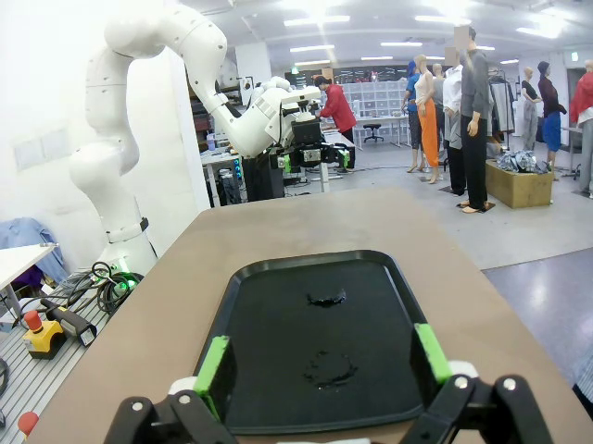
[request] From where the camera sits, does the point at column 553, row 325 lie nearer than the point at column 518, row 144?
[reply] yes
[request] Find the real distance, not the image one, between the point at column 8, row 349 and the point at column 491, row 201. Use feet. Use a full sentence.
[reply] The direct distance between the point at column 8, row 349 and the point at column 491, row 201 works out to 13.0 feet.
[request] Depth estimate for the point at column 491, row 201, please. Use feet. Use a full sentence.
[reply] The point at column 491, row 201 sits 10.6 feet from the camera.
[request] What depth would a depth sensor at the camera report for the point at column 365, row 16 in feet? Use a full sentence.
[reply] From the viewpoint of this photo, the point at column 365, row 16 is 14.5 feet away.
